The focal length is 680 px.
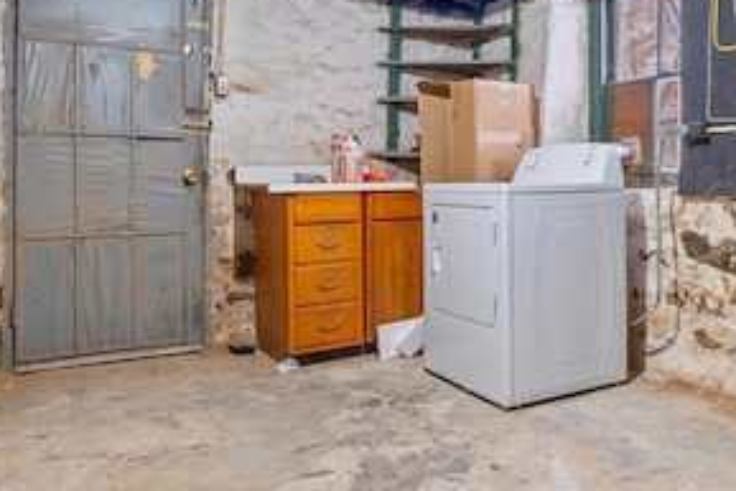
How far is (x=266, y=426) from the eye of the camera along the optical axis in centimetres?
276

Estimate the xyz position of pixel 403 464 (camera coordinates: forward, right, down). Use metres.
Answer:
(2.29, 0.14, 0.69)

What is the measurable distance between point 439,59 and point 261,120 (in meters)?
1.22

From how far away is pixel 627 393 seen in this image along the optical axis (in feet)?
9.25

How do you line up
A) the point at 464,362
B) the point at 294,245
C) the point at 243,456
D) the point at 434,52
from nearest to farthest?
the point at 243,456 < the point at 464,362 < the point at 294,245 < the point at 434,52

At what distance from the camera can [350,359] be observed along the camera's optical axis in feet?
12.1

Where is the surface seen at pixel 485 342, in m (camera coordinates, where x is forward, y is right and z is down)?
(2.82, 0.50, 0.39)

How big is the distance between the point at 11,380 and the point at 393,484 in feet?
7.48

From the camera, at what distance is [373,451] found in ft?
7.93

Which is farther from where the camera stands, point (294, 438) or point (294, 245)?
point (294, 245)

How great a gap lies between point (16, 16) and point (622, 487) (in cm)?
348

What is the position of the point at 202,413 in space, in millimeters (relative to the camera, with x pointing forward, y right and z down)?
(2978, -608, 647)

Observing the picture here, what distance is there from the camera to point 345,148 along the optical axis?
13.2 feet

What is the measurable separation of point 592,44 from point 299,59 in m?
1.78

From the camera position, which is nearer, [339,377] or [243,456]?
[243,456]

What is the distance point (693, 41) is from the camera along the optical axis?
2.63m

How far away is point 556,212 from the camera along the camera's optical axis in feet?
8.91

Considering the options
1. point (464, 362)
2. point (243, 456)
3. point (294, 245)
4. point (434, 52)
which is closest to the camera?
point (243, 456)

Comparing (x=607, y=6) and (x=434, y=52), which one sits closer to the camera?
(x=607, y=6)

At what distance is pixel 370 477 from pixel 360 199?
1750 millimetres

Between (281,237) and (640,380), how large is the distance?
1879mm

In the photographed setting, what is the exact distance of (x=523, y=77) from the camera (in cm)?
404

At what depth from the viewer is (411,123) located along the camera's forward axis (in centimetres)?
449
